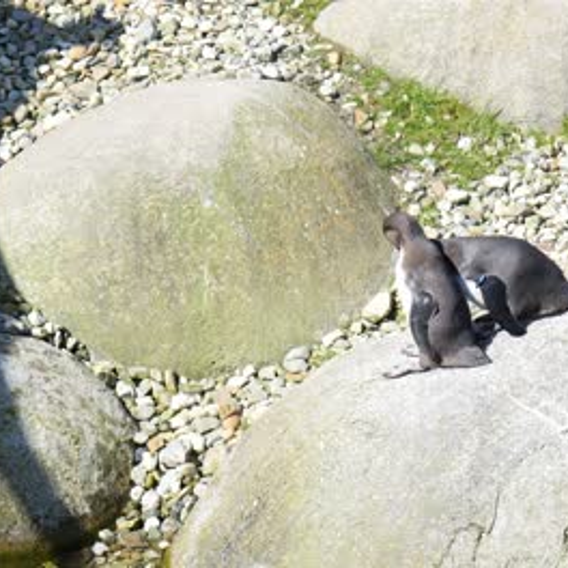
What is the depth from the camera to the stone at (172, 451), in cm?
599.6
